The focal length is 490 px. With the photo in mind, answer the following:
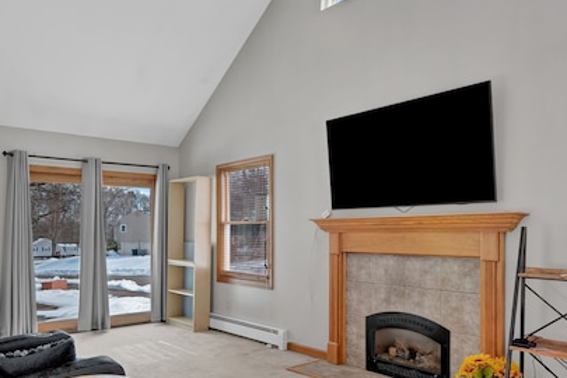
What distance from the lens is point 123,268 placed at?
645 cm

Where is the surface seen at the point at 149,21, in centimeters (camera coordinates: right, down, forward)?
(-142, -174, 520)

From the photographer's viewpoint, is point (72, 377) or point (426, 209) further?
point (426, 209)

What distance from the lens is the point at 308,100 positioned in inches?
205

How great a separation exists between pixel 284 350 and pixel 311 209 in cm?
153

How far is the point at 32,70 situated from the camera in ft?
16.7

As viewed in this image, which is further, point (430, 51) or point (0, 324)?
point (0, 324)

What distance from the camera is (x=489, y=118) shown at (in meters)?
3.82

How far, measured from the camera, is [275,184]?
5.49m

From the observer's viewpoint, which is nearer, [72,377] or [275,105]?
[72,377]

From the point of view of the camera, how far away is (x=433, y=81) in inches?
167

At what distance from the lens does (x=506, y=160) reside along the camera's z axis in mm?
3791

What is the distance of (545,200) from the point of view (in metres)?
3.57

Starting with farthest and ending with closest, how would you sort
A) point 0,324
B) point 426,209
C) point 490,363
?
point 0,324
point 426,209
point 490,363

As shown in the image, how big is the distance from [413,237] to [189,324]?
3.28 meters

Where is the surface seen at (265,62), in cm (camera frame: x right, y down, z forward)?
(-23, -143, 576)

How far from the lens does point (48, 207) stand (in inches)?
228

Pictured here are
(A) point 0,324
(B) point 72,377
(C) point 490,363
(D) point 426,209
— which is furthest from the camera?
(A) point 0,324

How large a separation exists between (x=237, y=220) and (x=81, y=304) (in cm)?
218

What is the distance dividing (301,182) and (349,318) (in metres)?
1.46

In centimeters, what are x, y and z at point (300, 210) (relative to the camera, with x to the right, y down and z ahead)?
(16, 23, 520)

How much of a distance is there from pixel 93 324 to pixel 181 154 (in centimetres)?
261

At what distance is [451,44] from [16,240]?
4717 mm
